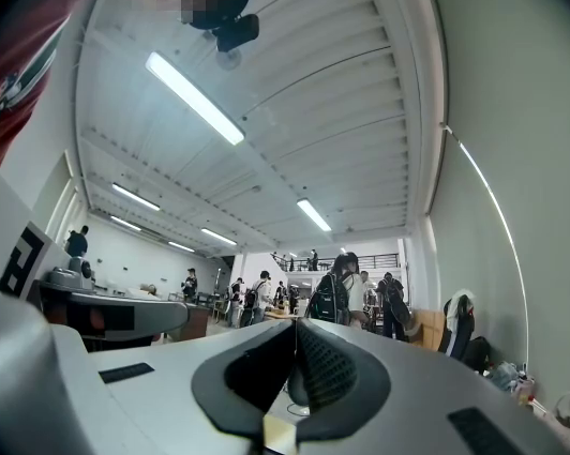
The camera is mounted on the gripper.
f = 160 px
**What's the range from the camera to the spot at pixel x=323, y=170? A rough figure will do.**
Around 251 cm.

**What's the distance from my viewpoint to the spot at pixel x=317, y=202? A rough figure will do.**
Around 334 cm.

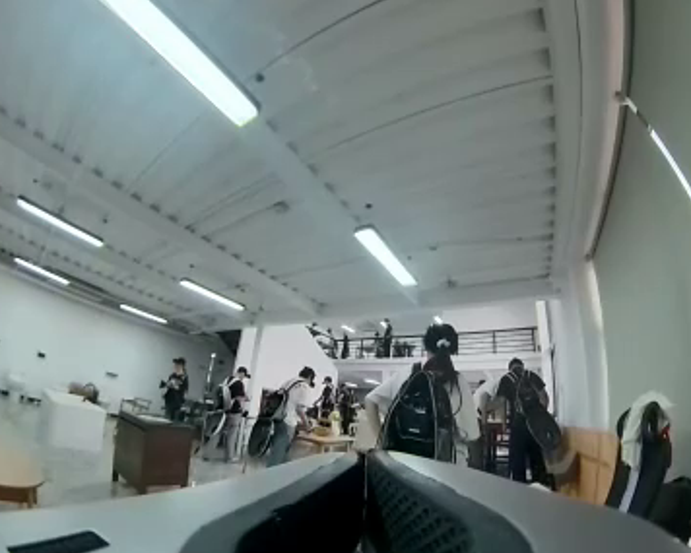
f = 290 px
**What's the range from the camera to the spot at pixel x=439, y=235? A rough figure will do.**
Around 325 cm.

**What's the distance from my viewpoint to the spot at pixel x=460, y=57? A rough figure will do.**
Around 153 cm.

